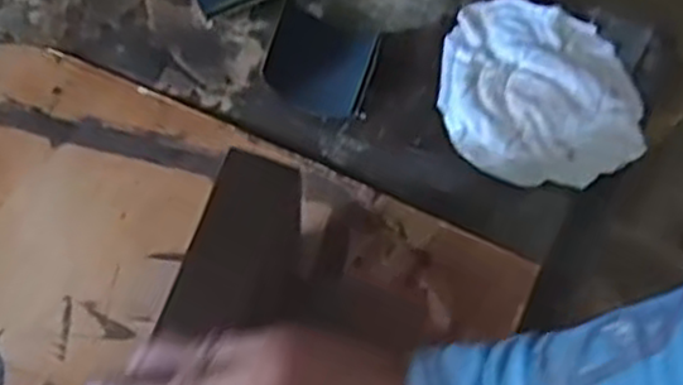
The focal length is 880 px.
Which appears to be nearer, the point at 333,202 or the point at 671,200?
the point at 333,202

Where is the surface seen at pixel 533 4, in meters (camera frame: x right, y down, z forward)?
(0.171, -0.168, 0.789)

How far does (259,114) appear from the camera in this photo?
742 millimetres

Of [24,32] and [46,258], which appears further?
[24,32]

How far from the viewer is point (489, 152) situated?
2.420 ft

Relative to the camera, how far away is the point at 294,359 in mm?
365

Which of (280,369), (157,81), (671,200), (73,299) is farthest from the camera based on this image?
(671,200)

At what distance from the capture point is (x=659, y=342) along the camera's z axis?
1.134 ft

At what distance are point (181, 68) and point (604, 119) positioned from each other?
364 mm

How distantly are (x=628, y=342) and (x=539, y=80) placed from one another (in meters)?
0.434

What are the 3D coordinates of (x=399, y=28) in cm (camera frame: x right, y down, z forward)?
(5.2, -14.7, 78.9)

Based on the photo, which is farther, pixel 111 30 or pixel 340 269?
pixel 111 30

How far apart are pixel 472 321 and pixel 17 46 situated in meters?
0.451

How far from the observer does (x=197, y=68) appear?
2.502 ft

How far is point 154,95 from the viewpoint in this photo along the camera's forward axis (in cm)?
74.7

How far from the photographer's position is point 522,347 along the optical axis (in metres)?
0.376

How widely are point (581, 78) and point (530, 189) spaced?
0.107 m

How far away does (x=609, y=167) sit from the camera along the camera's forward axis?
0.740 meters

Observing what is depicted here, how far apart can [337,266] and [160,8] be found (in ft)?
0.947

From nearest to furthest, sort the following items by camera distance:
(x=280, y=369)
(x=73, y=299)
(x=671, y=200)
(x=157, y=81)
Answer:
(x=280, y=369) < (x=73, y=299) < (x=157, y=81) < (x=671, y=200)

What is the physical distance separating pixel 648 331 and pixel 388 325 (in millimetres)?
331

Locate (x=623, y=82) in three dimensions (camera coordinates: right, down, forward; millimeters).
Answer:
(247, -96, 775)

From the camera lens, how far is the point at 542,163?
0.736 m
